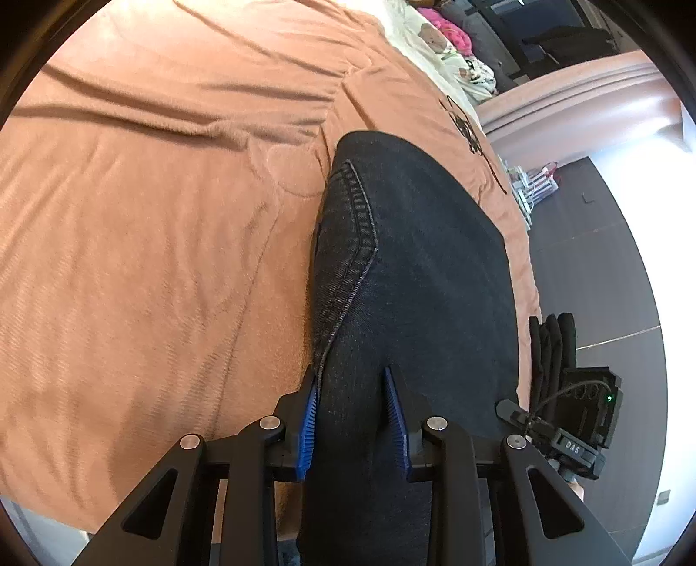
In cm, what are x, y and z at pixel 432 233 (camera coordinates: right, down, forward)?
(6.0, -4.9, 18.5)

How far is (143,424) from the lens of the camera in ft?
0.260

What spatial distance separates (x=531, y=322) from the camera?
548mm

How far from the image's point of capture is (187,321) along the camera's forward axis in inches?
4.22

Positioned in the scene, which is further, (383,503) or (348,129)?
(348,129)

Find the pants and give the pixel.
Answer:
(413, 269)

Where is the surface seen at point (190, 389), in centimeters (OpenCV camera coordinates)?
(-7.0, 3.9, 9.9)

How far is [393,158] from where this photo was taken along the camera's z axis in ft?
0.601

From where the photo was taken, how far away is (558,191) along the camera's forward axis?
134.9 cm

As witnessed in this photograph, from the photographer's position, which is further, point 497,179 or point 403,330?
point 497,179

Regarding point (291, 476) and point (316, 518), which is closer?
point (291, 476)

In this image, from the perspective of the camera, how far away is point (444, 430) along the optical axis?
71mm

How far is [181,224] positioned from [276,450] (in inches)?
4.49

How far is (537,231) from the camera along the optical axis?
1446 millimetres

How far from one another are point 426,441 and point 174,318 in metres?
0.112

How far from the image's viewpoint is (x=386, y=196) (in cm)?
16.4

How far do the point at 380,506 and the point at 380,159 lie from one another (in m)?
0.216

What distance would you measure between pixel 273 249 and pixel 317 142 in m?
0.119
